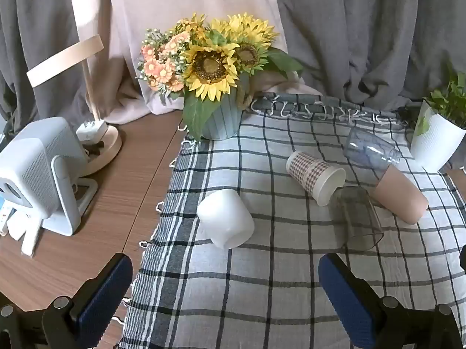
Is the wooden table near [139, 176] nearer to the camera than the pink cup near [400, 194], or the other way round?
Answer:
pink cup
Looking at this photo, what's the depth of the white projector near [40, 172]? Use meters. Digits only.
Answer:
0.267
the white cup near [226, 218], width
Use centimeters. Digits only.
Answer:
6.5
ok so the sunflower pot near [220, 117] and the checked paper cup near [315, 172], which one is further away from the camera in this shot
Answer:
sunflower pot
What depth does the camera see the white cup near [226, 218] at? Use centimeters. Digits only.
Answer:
30.2
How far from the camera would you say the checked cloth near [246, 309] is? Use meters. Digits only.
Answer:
0.269
